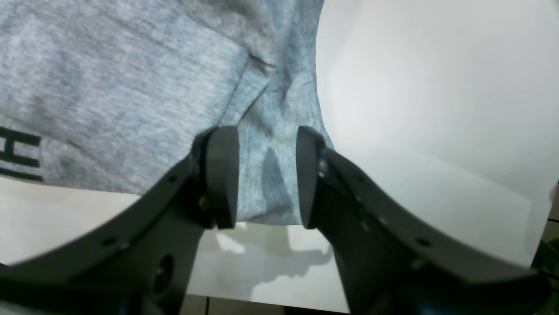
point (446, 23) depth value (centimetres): 19
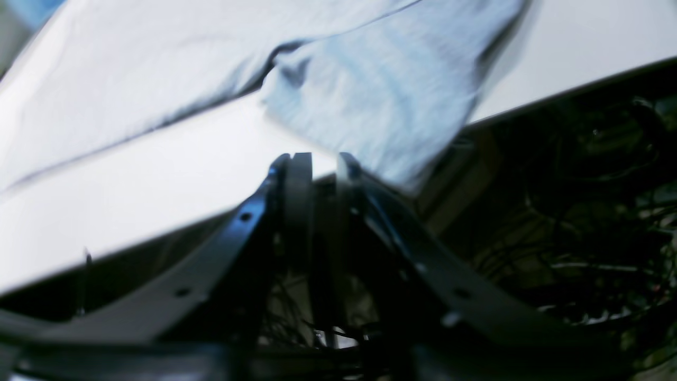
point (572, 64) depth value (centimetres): 18
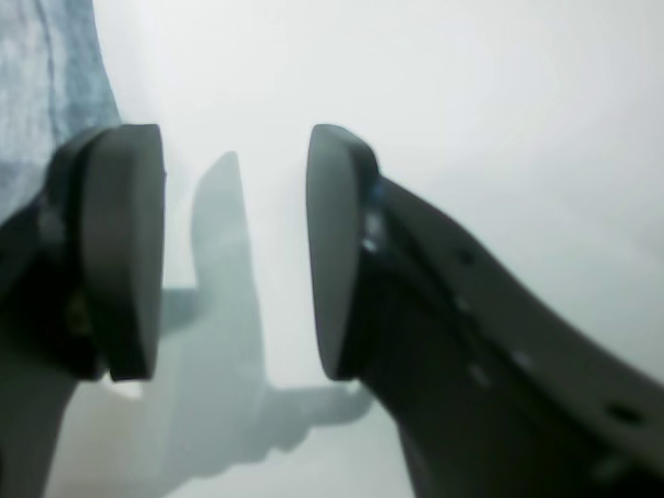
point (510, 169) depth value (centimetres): 18
